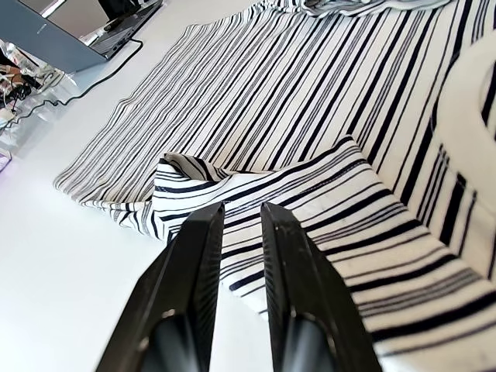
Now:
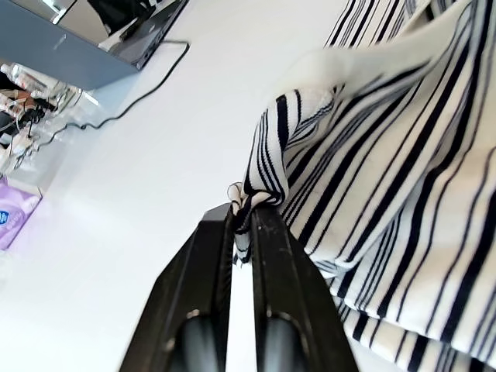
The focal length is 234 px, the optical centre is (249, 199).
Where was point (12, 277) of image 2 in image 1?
out of view
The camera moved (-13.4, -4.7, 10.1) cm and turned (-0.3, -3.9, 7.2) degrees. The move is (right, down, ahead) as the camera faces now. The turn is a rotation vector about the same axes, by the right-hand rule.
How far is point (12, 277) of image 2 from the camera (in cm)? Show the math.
Match in image 1: out of view, so can't triangulate
Estimated depth ≈ 41.4 cm
